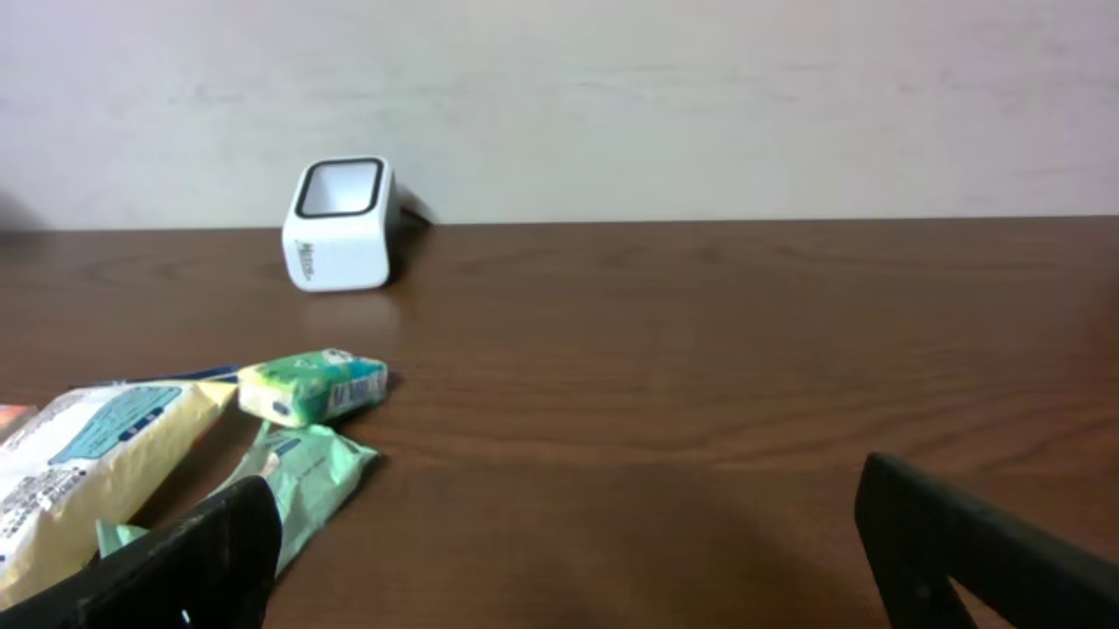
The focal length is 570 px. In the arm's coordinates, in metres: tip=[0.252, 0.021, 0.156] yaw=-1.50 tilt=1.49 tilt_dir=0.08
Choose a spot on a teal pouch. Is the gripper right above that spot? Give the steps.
Teal pouch: at (299, 476)
Going straight down, the gripper lands: below the picture
Gap right in the picture ~ -0.133 m
Gap up in the picture ~ 0.138 m
Picture right, in the arm's axes = (cos(yaw), sin(yaw)) = (cos(-1.50), sin(-1.50)) = (0.071, -0.997)
Picture up, in the arm's axes = (-sin(yaw), cos(yaw)) = (0.997, 0.071)
Move = gap right * picture right + gap up * picture up = -0.133 * (0.071, -0.997) + 0.138 * (0.997, 0.071) = (0.128, 0.142) m
Goal = tip + move = (0.252, 0.021) + (0.128, 0.142) = (0.380, 0.163) m
Distance to move = sqrt(0.128**2 + 0.142**2) = 0.191 m
Lined up (within 0.02 m)? 0.191 >= 0.02, so no
